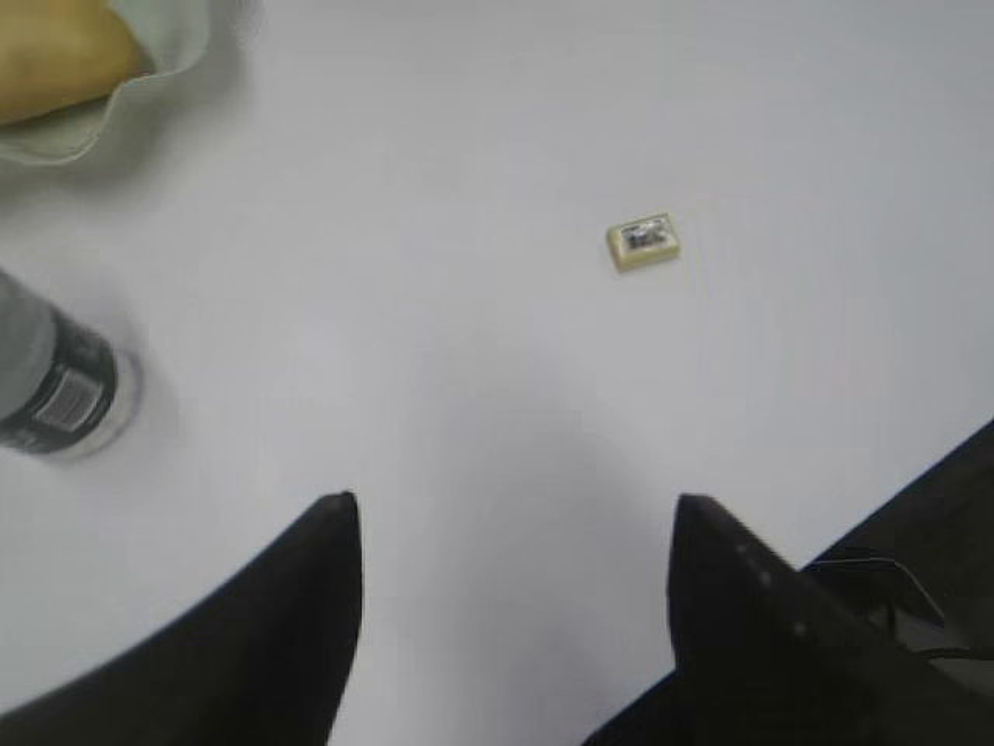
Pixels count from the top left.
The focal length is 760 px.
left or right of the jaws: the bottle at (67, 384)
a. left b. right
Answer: a
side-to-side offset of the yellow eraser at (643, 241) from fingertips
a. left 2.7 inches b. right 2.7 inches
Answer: b
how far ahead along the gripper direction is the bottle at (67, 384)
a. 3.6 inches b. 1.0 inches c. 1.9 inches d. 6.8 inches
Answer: d
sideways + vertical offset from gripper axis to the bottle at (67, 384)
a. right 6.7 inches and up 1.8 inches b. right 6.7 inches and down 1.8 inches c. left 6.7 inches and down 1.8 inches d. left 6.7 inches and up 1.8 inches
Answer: c
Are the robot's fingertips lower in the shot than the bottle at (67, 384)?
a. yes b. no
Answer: a
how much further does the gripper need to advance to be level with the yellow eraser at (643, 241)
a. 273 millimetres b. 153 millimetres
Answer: a
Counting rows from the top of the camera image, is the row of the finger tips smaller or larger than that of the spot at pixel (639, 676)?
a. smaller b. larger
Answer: a
